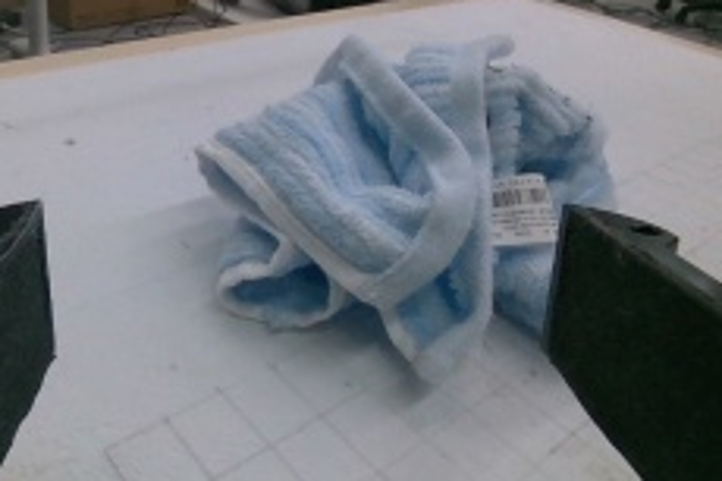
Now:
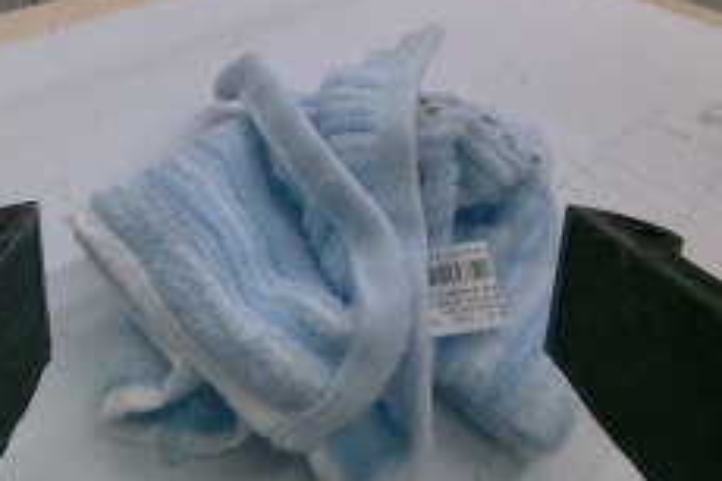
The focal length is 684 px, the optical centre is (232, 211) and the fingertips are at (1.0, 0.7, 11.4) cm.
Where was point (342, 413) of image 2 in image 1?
[417, 273]
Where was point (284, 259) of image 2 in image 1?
[371, 177]
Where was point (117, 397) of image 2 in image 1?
[232, 272]
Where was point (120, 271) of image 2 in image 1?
[240, 177]
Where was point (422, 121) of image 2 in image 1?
[490, 77]
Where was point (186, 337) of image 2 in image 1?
[292, 218]
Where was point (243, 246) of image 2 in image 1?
[339, 160]
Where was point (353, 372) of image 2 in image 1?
[427, 240]
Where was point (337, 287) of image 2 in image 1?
[415, 190]
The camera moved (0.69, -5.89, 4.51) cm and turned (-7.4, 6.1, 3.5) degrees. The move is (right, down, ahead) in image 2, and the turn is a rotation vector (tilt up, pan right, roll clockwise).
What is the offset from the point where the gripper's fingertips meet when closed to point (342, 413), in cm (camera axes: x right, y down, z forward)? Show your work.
Same point in image 1: (417, 273)
Lens distortion: small
Without the rotation = (417, 273) rotated by (7.4, -6.1, -3.5) degrees = (341, 175)
Disparity in y = 175 - 413 = -238 px
Pixels from centre = 175 - 211 = -36 px
Depth = (focal length × move down - pixels from centre × move ahead) / disparity = (684 × (-5.89) - (-36) × 4.51) / (-238) = (-4028.76 - (-162.36)) / (-238) = -3866.4 / (-238) = 16.2 cm
Right of the camera = (x - centre x) × depth / focal length = (342 - 232) × 16.2 / 684 = 2.6 cm
Down from the camera = (y - centre y) × depth / focal length = (413 - 211) × 16.2 / 684 = 4.8 cm
Offset = (right, down, depth) - fingertips = (2.6, 4.8, 16.2) - (1.0, 0.7, 11.4) = (1.6, 4.1, 4.8) cm
Is that point where the fingertips would close? no
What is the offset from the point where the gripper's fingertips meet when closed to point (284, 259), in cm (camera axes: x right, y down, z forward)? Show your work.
Same point in image 1: (371, 177)
Lens distortion: small
Without the rotation = (371, 177) rotated by (7.4, -6.1, -3.5) degrees = (293, 82)
Disparity in y = 82 - 259 = -177 px
Pixels from centre = 82 - 211 = -129 px
Depth = (focal length × move down - pixels from centre × move ahead) / disparity = (684 × (-5.89) - (-129) × 4.51) / (-177) = (-4028.76 - (-581.79)) / (-177) = -3446.97 / (-177) = 19.5 cm
Right of the camera = (x - centre x) × depth / focal length = (284 - 232) × 19.5 / 684 = 1.5 cm
Down from the camera = (y - centre y) × depth / focal length = (259 - 211) × 19.5 / 684 = 1.4 cm
Offset = (right, down, depth) - fingertips = (1.5, 1.4, 19.5) - (1.0, 0.7, 11.4) = (0.5, 0.7, 8.1) cm
Is that point where the fingertips would close? no
